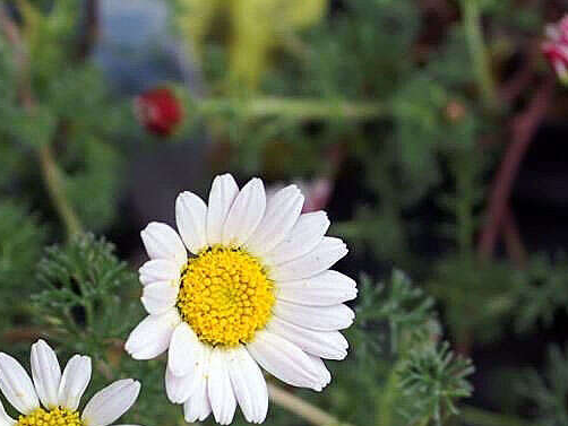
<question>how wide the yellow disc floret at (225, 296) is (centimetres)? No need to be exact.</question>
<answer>1 cm</answer>
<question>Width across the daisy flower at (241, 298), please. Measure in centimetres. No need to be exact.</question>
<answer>3 cm</answer>
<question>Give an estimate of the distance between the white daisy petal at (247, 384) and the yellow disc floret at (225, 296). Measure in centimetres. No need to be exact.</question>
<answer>1 cm</answer>
